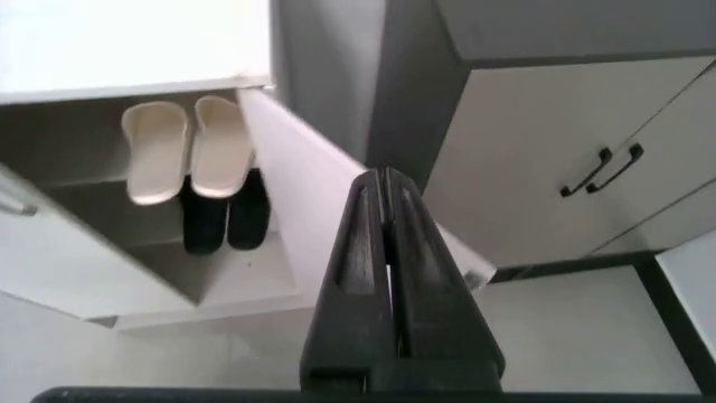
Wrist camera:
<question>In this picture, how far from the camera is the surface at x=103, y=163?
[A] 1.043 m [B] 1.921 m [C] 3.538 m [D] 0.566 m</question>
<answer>D</answer>
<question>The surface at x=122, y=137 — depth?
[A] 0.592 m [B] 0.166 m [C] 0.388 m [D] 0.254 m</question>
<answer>A</answer>
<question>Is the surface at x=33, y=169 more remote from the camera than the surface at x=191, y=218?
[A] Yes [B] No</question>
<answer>B</answer>
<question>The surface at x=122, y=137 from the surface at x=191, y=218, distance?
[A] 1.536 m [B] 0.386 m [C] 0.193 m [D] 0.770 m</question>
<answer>C</answer>
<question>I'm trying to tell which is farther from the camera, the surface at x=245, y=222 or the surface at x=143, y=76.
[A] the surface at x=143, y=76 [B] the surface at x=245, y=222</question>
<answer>B</answer>
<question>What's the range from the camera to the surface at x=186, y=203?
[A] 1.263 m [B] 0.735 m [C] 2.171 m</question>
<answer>B</answer>
